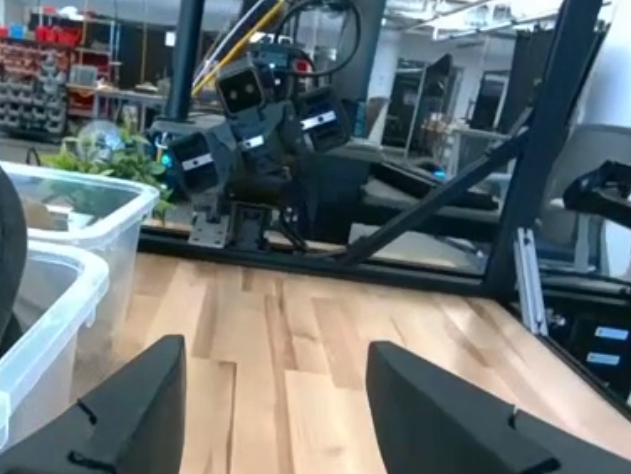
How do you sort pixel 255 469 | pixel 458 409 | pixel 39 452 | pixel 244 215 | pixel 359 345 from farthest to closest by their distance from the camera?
pixel 244 215
pixel 359 345
pixel 255 469
pixel 458 409
pixel 39 452

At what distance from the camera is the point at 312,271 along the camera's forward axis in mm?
720

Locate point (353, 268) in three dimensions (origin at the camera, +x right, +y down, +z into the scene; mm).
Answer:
(47, 42, 737)

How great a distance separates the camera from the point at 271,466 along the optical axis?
333mm

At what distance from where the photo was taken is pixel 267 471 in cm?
32.7

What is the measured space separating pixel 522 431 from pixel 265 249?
0.699 m

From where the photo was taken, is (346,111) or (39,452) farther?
(346,111)

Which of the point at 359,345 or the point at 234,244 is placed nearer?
the point at 359,345

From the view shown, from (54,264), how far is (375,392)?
24.6 cm

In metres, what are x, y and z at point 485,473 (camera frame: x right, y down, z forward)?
(0.021, 0.029, 0.070)

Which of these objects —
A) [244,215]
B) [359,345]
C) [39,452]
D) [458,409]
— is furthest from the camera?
[244,215]

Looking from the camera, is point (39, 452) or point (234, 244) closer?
point (39, 452)

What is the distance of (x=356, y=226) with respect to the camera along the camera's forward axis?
1.076 m

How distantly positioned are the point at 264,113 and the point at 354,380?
0.293 m

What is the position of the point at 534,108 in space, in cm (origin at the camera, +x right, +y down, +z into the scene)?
(26.1, -15.5, 71.4)

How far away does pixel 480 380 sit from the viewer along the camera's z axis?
0.499 m

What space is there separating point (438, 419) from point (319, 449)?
0.989ft

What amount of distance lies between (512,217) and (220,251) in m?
0.385

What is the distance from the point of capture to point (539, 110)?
2.335 ft

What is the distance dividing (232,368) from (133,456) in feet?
1.263

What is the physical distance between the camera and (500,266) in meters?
0.763

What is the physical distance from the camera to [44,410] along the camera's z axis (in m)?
0.237

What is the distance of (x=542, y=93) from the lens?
2.314ft
